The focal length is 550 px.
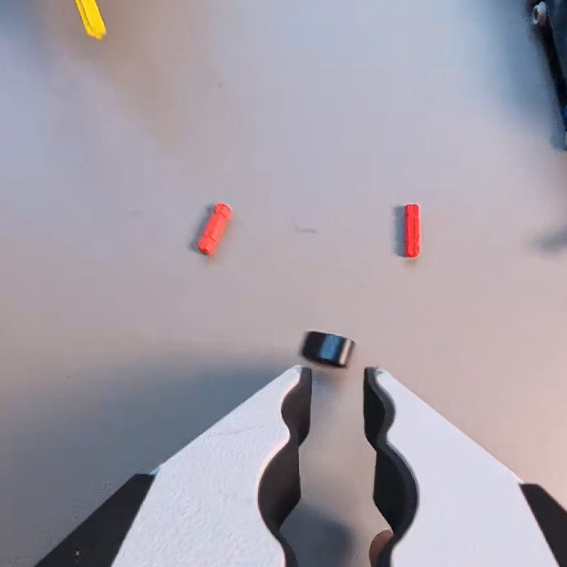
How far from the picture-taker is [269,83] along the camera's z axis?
0.195 metres

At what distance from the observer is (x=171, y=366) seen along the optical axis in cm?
17.0

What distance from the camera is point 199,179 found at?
0.616 feet

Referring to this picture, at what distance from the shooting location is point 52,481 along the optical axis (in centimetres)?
16.3
